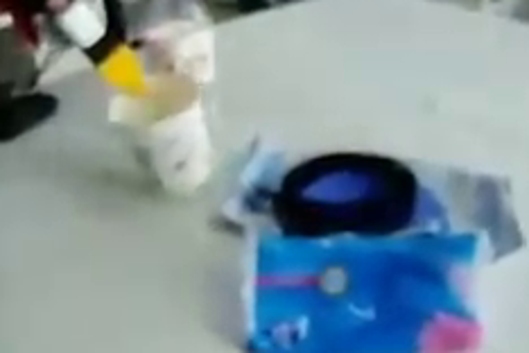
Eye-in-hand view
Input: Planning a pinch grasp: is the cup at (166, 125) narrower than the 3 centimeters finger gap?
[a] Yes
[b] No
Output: b
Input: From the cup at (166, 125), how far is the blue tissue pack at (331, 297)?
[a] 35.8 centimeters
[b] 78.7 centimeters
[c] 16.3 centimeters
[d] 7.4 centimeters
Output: c
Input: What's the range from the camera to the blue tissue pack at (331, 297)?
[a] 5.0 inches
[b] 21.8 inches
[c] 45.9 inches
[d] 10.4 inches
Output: d
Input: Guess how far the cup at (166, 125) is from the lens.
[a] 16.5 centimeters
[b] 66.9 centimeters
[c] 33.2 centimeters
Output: c
